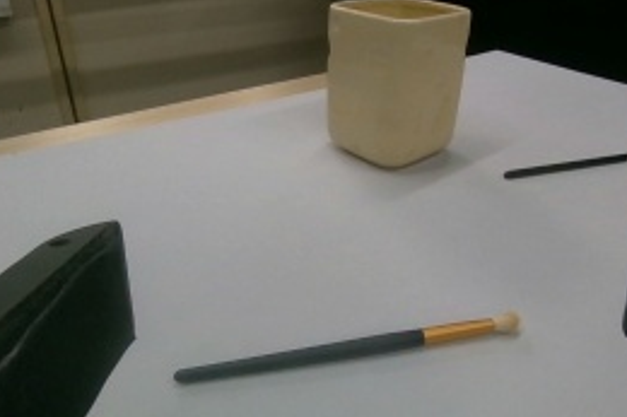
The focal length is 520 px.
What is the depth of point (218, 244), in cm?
30.7
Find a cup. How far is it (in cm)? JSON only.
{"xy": [399, 34], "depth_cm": 33.7}
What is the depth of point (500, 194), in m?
0.366
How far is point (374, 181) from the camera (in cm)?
37.9
